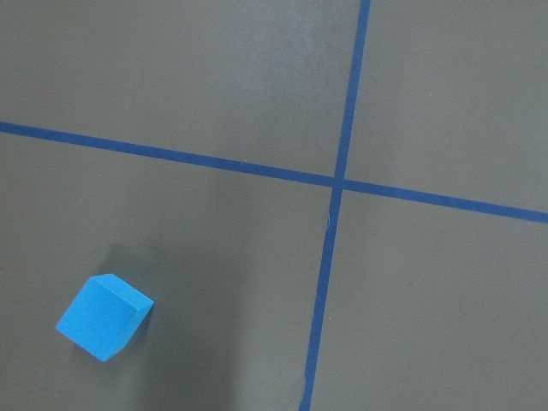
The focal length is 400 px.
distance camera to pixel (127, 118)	0.395m.
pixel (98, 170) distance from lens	0.389m.
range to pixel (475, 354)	0.378m.
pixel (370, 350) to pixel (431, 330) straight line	0.063m.
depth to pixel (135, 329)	0.342m.
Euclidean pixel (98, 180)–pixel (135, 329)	0.150m.
